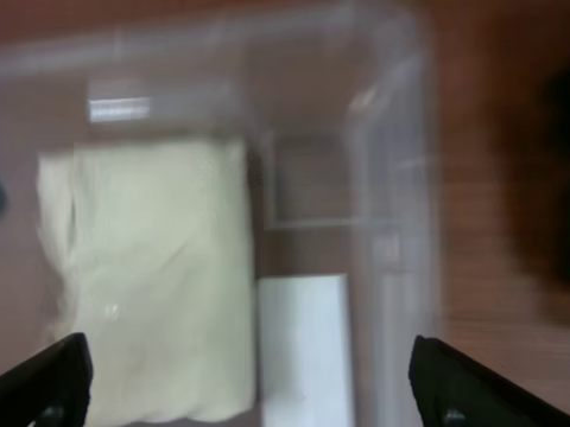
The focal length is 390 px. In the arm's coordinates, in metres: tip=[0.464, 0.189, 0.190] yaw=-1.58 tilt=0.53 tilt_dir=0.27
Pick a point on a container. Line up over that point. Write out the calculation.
Container: at (302, 77)
Going straight down, the gripper lands at: (304, 277)
Offset right in the picture ≈ 0.000 m
Offset up in the picture ≈ 0.159 m
Picture right, in the arm's axes = (cos(yaw), sin(yaw)) = (cos(-1.58), sin(-1.58)) = (-0.009, -1.000)
Picture up, in the arm's axes = (-sin(yaw), cos(yaw)) = (1.000, -0.009)
Move = offset right * picture right + offset up * picture up = 0.000 * (-0.009, -1.000) + 0.159 * (1.000, -0.009) = (0.159, -0.001) m
New position = tip + move = (0.464, 0.189) + (0.159, -0.001) = (0.623, 0.188) m
Length of the move = sqrt(0.159^2 + (-0.001)^2) = 0.159 m
Lined up before the move (within 0.02 m)? 0.159 >= 0.02, so no
